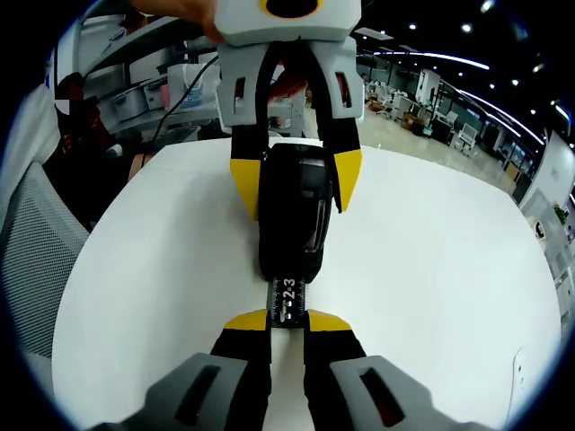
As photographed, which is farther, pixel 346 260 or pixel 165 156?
pixel 165 156

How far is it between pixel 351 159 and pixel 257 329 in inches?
4.63

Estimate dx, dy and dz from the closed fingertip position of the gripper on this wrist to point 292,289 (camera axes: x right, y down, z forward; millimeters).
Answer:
(-3, -15, 1)

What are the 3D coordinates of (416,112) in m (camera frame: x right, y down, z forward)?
(2.929, -2.558, 3.212)

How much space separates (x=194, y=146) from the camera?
0.318 metres

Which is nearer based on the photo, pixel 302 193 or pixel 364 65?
pixel 302 193

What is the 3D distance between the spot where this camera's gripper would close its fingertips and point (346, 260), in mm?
65

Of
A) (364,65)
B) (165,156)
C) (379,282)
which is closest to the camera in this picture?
(379,282)

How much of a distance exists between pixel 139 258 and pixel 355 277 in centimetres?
20.9

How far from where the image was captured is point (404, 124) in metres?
3.304

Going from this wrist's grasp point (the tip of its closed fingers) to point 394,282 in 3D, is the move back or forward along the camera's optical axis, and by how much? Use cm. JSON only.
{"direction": "forward", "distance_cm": 2.3}

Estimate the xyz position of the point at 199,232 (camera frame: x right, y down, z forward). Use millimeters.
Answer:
(-93, 11, 176)

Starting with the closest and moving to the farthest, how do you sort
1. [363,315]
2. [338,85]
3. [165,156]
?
[338,85]
[363,315]
[165,156]

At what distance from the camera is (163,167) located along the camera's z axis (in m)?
0.264

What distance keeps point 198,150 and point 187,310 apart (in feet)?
0.941

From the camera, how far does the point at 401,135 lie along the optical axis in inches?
117.11

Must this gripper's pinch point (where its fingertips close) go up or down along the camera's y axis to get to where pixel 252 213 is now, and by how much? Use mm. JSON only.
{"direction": "up", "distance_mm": 68}

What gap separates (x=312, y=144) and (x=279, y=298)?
0.291 meters

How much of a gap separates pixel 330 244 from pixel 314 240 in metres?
0.063

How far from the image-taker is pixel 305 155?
11.4cm

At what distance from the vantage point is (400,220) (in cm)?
20.5

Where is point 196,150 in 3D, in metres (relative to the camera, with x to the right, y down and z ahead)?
(-0.176, -0.132, 0.304)

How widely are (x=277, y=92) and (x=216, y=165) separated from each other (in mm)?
177

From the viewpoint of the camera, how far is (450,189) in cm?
27.9

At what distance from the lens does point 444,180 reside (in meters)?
0.303

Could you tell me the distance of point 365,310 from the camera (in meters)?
0.131
